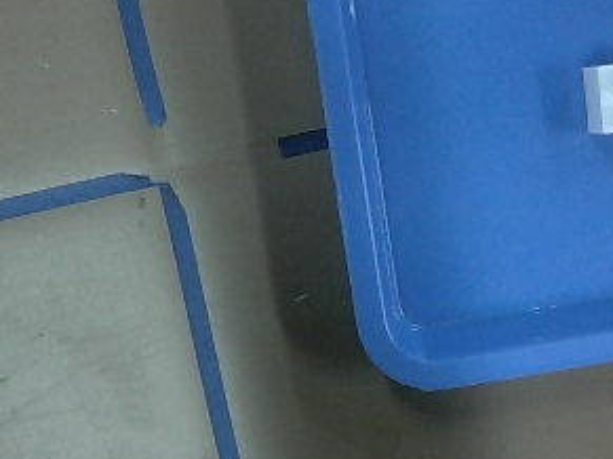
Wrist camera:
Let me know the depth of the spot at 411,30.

47.5 centimeters.

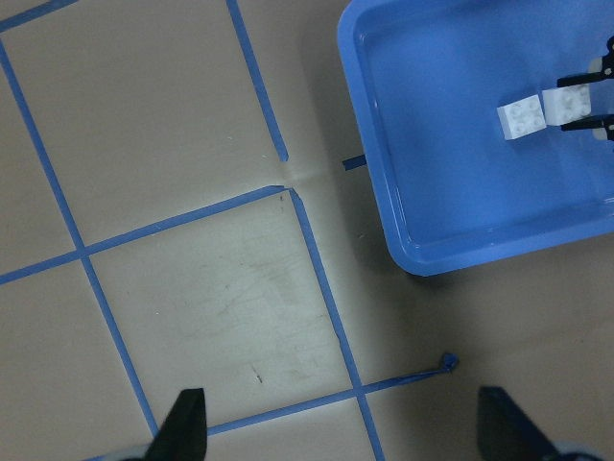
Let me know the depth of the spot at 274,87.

44.1 centimeters.

